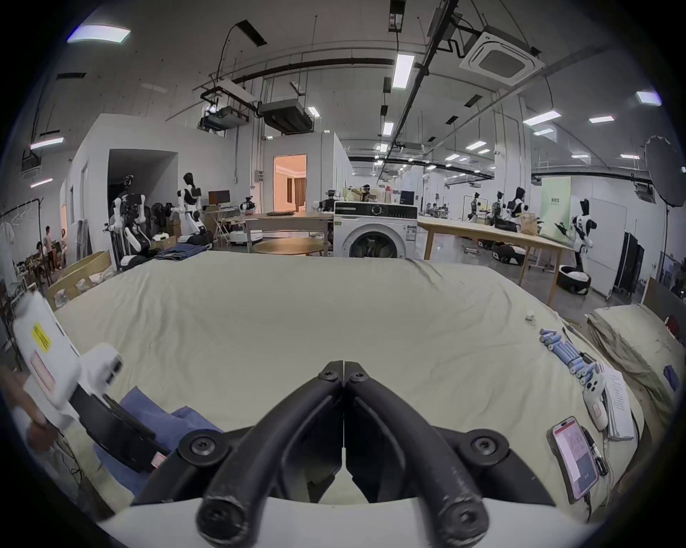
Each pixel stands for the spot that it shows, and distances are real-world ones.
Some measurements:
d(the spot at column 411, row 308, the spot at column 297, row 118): 5.96 m
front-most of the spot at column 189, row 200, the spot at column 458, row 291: the spot at column 458, row 291
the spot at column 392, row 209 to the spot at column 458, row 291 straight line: 0.86 m
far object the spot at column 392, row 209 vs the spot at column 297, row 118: the spot at column 297, row 118
